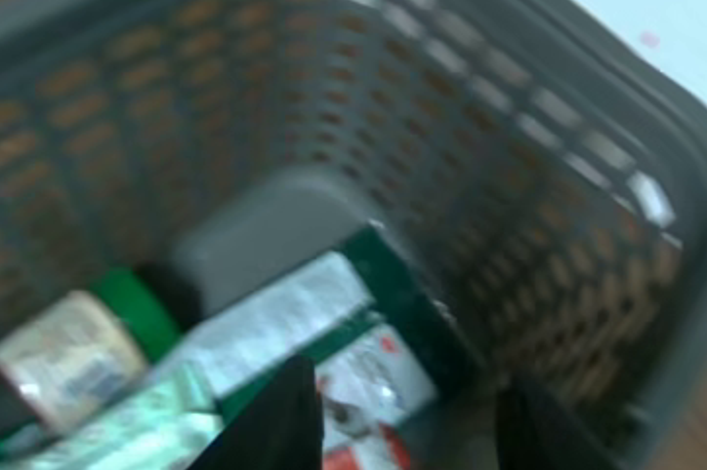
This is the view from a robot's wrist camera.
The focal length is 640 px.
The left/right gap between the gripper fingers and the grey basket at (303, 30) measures 2.8 inches left.
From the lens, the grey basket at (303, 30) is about 15.9 inches away.
